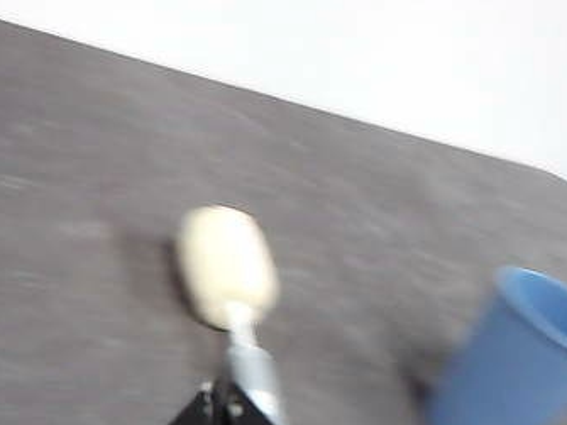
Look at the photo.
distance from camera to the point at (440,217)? It's 0.834 metres away.
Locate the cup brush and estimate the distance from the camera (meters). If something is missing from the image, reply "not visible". (234,292), 0.458 metres
